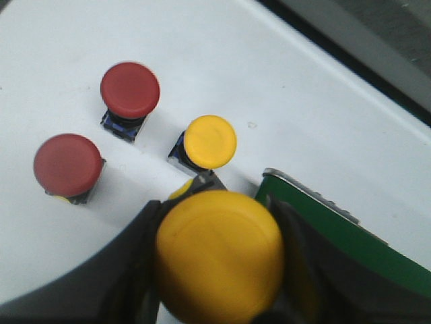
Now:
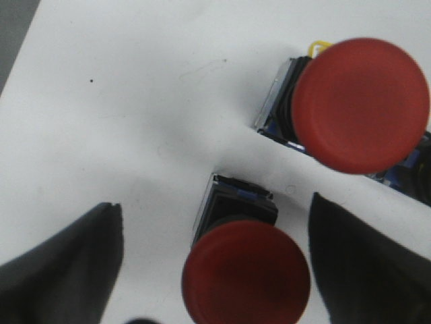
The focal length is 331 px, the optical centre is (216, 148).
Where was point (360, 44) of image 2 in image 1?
[129, 65]
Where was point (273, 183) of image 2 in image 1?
[111, 160]
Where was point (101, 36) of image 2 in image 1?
[13, 65]
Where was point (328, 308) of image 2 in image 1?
on the gripper
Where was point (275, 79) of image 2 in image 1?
hidden
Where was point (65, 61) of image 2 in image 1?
out of view
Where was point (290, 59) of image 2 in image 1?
hidden
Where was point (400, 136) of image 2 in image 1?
[143, 101]
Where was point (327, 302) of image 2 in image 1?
on the gripper
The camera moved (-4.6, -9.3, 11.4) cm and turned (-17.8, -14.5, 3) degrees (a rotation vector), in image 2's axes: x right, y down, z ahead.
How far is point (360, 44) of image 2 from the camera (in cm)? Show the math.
In image 1: (129, 65)
Lens distortion: small
With the camera's turn undone = (129, 65) rotated by (17.8, 14.5, -3) degrees = (202, -49)
Disparity in x = 202 - 360 = -158 px
Pixels from centre = 202 - 216 = -14 px
Depth = (focal length * move right - pixels from centre * move ahead) / disparity = (331 * (-4.6) - (-14) * 11.4) / (-158) = (-1522.6 - (-159.6)) / (-158) = -1363 / (-158) = 8.6 cm
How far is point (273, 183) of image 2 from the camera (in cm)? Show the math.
In image 1: (111, 160)
Lens distortion: small
With the camera's turn undone = (111, 160) rotated by (17.8, 14.5, -3) degrees = (195, 60)
Disparity in y = 60 - 183 = -123 px
Pixels from centre = 60 - 148 = -88 px
Depth = (focal length * move down - pixels from centre * move ahead) / disparity = (331 * (-9.3) - (-88) * 11.4) / (-123) = (-3078.3 - (-1003.2)) / (-123) = -2075.1 / (-123) = 16.9 cm
